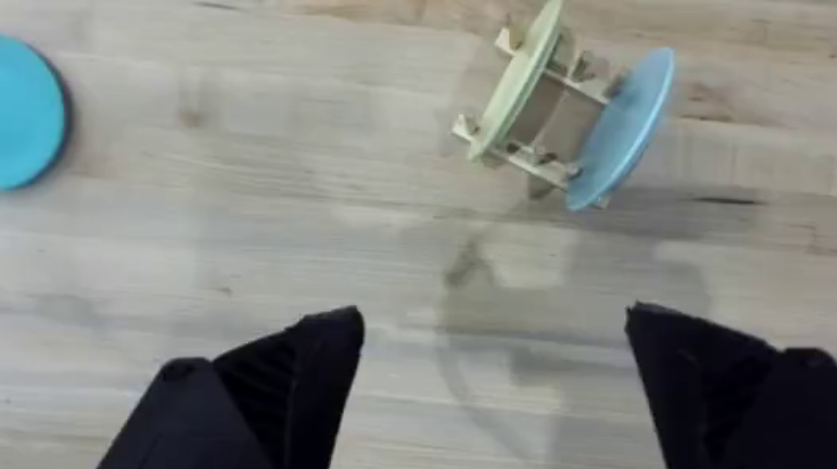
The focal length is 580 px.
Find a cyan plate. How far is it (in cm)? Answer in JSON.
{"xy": [616, 143], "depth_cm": 34.9}
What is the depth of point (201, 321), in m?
0.449
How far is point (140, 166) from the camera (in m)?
0.439
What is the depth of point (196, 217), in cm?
44.2
